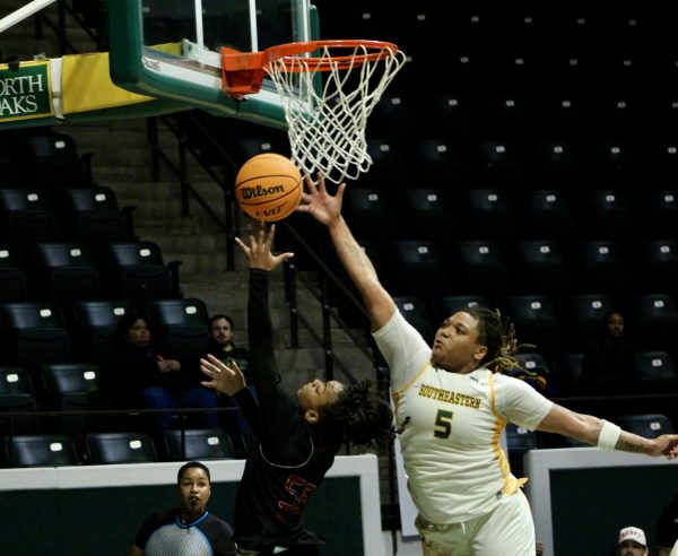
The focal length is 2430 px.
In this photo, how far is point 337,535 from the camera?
59.1 ft

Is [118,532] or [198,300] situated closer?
[118,532]

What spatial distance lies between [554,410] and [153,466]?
708cm

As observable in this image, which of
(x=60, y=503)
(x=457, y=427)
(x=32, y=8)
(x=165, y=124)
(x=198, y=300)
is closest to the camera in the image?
(x=457, y=427)

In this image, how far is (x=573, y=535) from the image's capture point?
61.9 feet

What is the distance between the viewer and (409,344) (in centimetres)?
1066

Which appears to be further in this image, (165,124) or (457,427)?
(165,124)

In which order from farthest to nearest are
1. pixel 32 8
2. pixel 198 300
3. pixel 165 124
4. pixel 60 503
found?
pixel 165 124
pixel 198 300
pixel 60 503
pixel 32 8

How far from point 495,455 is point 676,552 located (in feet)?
5.40

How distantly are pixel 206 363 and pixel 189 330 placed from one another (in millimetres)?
9529

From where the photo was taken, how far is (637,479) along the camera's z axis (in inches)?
750

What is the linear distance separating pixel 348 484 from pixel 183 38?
584 centimetres

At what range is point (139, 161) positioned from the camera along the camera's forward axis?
23662mm

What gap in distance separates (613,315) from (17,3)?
782 centimetres

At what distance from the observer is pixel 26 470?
16.8m

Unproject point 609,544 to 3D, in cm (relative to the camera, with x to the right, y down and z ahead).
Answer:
(212, 208, 1903)

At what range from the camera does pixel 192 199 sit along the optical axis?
2360cm

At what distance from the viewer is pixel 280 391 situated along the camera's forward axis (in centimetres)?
1008

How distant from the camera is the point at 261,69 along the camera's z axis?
13.3m

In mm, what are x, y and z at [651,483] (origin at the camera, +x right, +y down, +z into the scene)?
(2447, 1607, 19063)

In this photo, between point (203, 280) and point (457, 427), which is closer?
point (457, 427)

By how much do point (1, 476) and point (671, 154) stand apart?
1150cm

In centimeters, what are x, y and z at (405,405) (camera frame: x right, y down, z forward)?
(29, 56, 1068)
